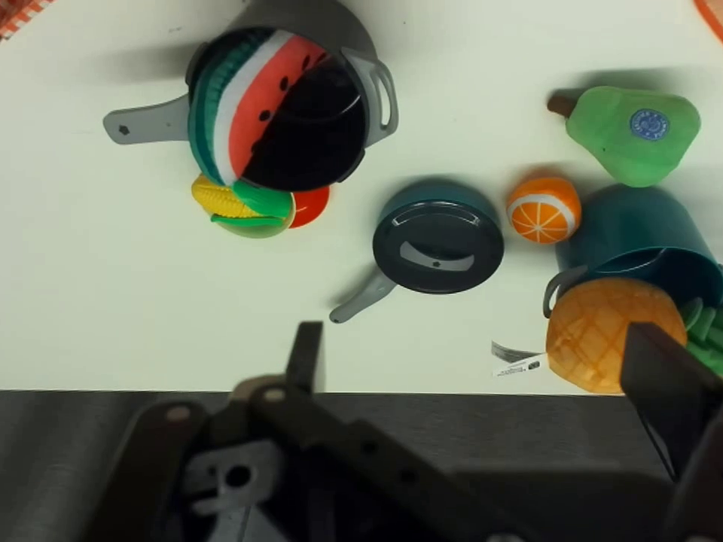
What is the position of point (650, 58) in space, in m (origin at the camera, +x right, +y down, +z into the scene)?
(0.197, -0.145, 0.378)

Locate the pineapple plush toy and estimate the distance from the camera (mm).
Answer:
[605, 324], 374 mm

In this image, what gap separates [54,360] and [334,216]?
18.43 inches

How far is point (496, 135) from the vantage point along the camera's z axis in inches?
16.93

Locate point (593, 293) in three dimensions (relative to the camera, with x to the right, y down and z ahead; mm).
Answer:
(164, 16, 390)

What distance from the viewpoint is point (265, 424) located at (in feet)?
0.356

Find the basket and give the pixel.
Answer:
(2,11)

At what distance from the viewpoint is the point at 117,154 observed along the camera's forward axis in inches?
18.83

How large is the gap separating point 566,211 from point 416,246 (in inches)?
4.86

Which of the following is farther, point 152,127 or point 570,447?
point 570,447

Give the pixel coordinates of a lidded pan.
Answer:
(437,241)

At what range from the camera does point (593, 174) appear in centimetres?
44.6

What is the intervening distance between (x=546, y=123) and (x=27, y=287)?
570 millimetres

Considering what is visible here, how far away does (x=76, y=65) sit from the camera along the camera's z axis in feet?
1.384

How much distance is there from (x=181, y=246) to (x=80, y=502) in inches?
24.51

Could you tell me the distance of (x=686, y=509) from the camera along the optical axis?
7.6 cm

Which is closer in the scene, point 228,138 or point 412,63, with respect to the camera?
point 228,138

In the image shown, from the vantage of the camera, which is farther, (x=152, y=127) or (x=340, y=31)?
(x=152, y=127)

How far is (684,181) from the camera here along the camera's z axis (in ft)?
1.455

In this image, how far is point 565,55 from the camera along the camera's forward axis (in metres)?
0.382
